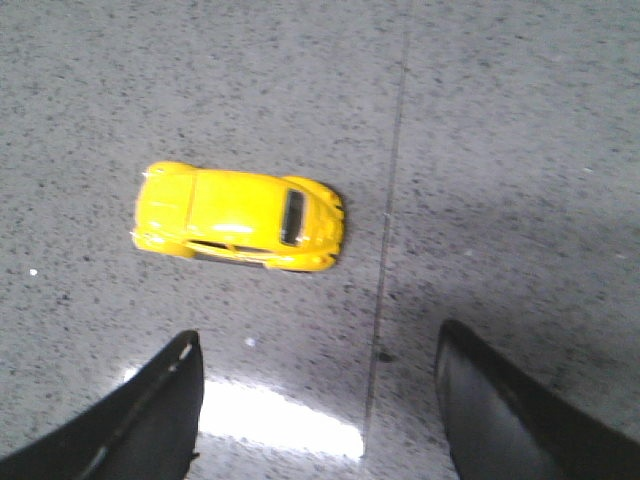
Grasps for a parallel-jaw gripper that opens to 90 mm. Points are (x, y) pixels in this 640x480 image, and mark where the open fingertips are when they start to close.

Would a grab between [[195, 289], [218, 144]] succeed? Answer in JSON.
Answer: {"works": true}

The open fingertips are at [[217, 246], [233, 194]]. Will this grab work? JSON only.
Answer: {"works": false, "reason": "too_narrow"}

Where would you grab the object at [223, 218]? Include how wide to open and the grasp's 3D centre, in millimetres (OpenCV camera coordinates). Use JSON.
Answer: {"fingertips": [[230, 282], [252, 164]], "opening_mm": 63, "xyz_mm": [-39, -3, 253]}

